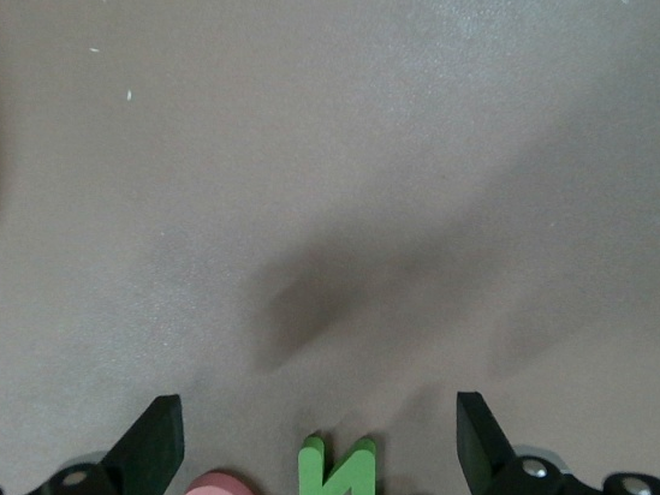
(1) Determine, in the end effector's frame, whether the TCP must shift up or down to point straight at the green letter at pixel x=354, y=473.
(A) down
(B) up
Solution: A
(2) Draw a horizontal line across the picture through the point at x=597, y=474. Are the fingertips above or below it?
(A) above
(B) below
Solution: A
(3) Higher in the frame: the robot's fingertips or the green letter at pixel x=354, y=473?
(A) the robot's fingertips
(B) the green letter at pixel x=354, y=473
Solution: A
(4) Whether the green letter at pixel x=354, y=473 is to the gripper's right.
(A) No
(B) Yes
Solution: B
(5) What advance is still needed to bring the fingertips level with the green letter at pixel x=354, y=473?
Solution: 1.2 cm
